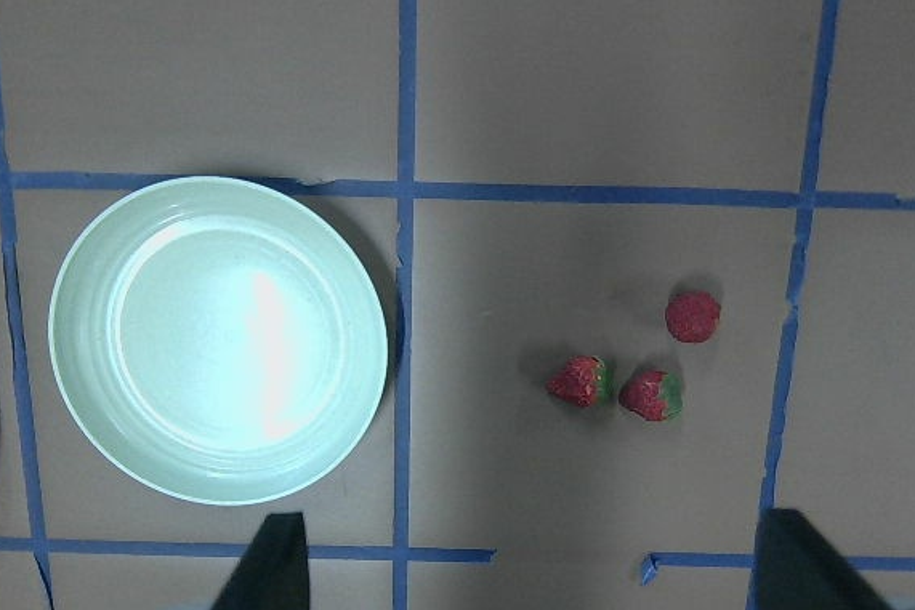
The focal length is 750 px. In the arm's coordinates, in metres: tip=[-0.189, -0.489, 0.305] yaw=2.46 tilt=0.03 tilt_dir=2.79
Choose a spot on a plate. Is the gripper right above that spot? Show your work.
Plate: pixel (218, 340)
Going straight down, the gripper lands at: (493, 317)
Gap right in the picture ≈ -0.166 m
Gap up in the picture ≈ -0.010 m
Picture right, in the arm's axes = (cos(yaw), sin(yaw)) = (cos(2.46), sin(2.46)) = (-0.777, 0.630)
Picture up, in the arm's axes = (-sin(yaw), cos(yaw)) = (-0.630, -0.777)
Move = gap right × picture right + gap up × picture up = -0.166 × (-0.777, 0.630) + (-0.010) × (-0.630, -0.777) = (0.135, -0.097) m
Target = tip + move = (-0.189, -0.489) + (0.135, -0.097) = (-0.054, -0.586) m
Distance to move = √(0.135² + (-0.097)²) = 0.166 m
Lined up (within 0.02 m)? 0.166 ≥ 0.02, so no
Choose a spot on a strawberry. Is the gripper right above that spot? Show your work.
Strawberry: pixel (582, 380)
Going straight down, the gripper lands at: (493, 317)
Gap right in the picture ≈ 0.051 m
Gap up in the picture ≈ -0.034 m
Picture right, in the arm's axes = (cos(yaw), sin(yaw)) = (cos(2.46), sin(2.46)) = (-0.777, 0.630)
Picture up, in the arm's axes = (-sin(yaw), cos(yaw)) = (-0.630, -0.777)
Move = gap right × picture right + gap up × picture up = 0.051 × (-0.777, 0.630) + (-0.034) × (-0.630, -0.777) = (-0.018, 0.059) m
Target = tip + move = (-0.189, -0.489) + (-0.018, 0.059) = (-0.207, -0.430) m
Distance to move = √((-0.018)² + 0.059²) = 0.062 m
Lined up (within 0.02 m)? 0.062 ≥ 0.02, so no
